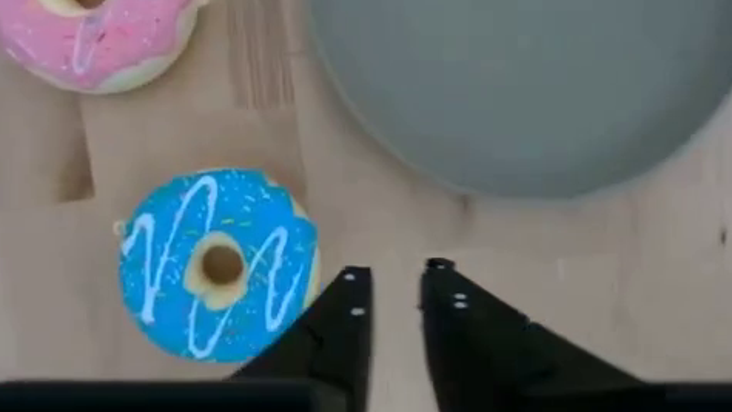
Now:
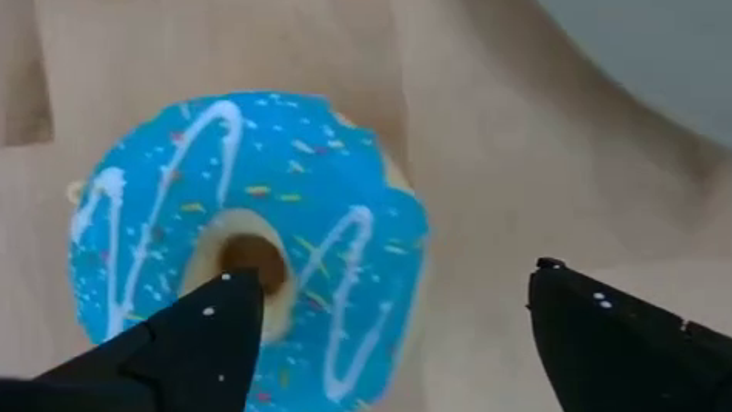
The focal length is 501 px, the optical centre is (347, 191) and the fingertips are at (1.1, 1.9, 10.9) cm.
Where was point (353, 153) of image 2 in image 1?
[276, 200]
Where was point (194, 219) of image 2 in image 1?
[193, 238]
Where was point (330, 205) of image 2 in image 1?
[265, 227]
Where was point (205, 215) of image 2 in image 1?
[199, 236]
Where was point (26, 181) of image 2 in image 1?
[75, 222]
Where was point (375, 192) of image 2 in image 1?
[288, 219]
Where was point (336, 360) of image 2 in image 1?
[272, 308]
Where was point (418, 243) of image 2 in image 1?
[311, 245]
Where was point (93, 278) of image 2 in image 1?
[137, 274]
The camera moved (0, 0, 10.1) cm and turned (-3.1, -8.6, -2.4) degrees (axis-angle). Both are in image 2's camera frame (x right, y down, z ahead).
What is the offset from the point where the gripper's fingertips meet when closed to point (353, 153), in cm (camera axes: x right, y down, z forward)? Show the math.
Same point in image 1: (276, 200)
Lens distortion: small
Without the rotation = (276, 200) rotated by (3.1, 8.6, 2.4) degrees = (352, 172)
Disparity in y = 172 - 153 = 19 px
Pixels from centre = 172 - 191 = -19 px
Depth = (focal length × move down - pixels from centre × move ahead) / disparity = (501 × 0 - (-19) × 10.1) / 19 = (0 - (-191.9)) / 19 = 191.9 / 19 = 10.1 cm
Right of the camera = (x - centre x) × depth / focal length = (353 - 347) × 10.1 / 501 = 0.1 cm
Down from the camera = (y - centre y) × depth / focal length = (153 - 191) × 10.1 / 501 = -0.8 cm
From the fingertips = (right, down, depth) - fingertips = (0.1, -0.8, 10.1) - (1.1, 1.9, 10.9) = (-1.0, -2.7, -0.8) cm
Between the fingers? no
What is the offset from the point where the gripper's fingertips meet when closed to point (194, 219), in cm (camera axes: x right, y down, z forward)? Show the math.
Same point in image 1: (193, 238)
Lens distortion: small
Without the rotation = (193, 238) rotated by (3.1, 8.6, 2.4) degrees = (271, 205)
Disparity in x = 271 - 194 = 77 px
Pixels from centre = 271 - 347 = -76 px
Depth = (focal length × move right - pixels from centre × move ahead) / disparity = (501 × 0 - (-76) × 10.1) / 77 = (0 - (-767.6)) / 77 = 767.6 / 77 = 10.0 cm
Right of the camera = (x - centre x) × depth / focal length = (194 - 347) × 10.0 / 501 = -3.1 cm
Down from the camera = (y - centre y) × depth / focal length = (219 - 191) × 10.0 / 501 = 0.6 cm
From the fingertips = (right, down, depth) - fingertips = (-3.1, 0.6, 10.0) - (1.1, 1.9, 10.9) = (-4.2, -1.3, -0.9) cm
Between the fingers? maybe
